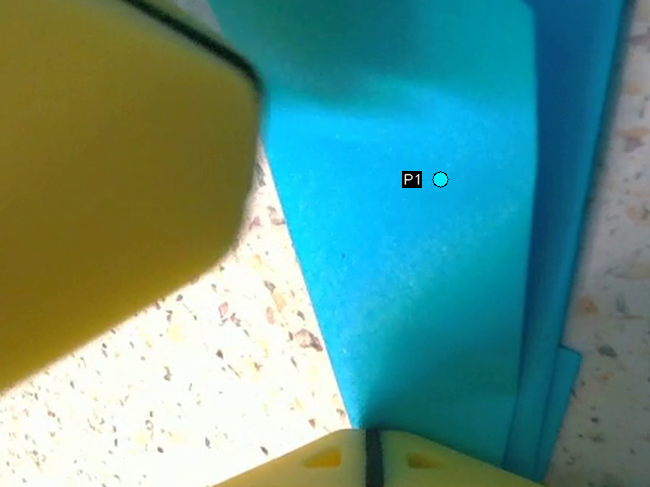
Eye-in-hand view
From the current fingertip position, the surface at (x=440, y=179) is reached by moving 0.3 inches right, 1.8 inches up and 0.1 inches forward.
